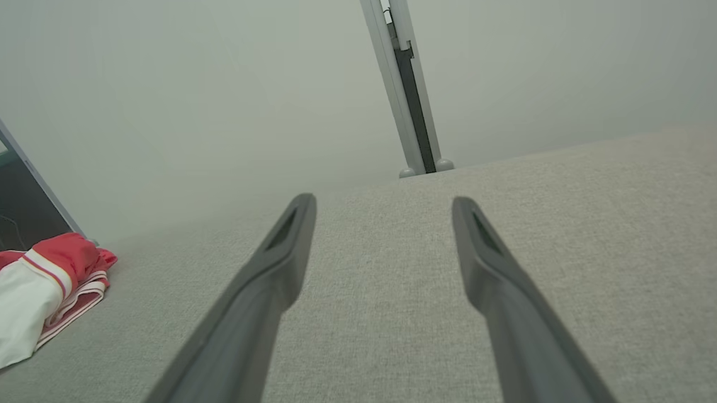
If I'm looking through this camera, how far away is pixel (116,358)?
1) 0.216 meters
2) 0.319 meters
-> 2
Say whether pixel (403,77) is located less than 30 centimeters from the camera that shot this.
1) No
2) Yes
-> 1
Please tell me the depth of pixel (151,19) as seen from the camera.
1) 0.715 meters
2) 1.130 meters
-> 1
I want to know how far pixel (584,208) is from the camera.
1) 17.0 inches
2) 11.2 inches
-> 2
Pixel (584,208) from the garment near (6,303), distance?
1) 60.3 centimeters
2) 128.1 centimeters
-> 1
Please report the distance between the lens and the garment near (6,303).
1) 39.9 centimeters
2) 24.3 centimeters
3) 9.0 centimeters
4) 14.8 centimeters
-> 1
